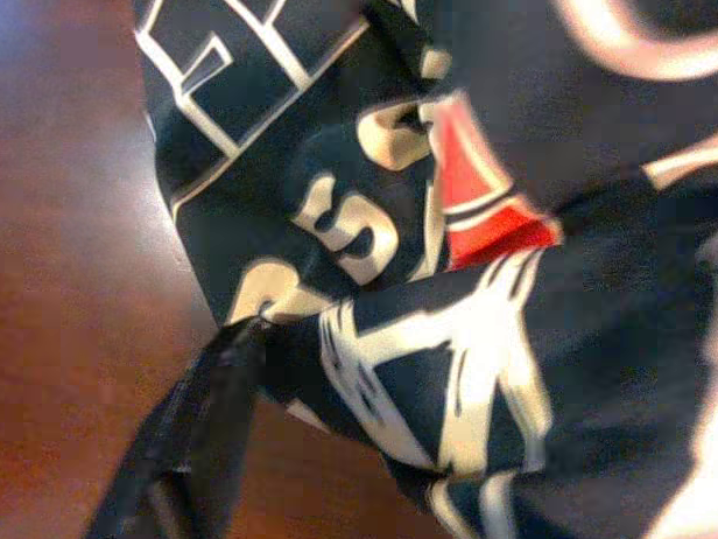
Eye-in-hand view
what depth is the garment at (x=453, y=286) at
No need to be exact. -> about 3 in
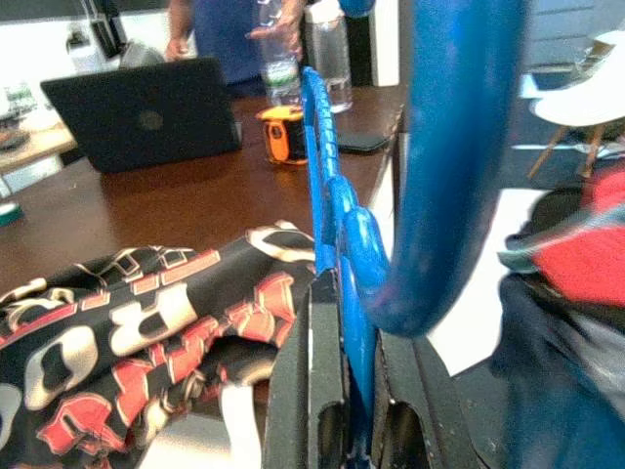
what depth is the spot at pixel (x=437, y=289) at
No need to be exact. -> about 2 in
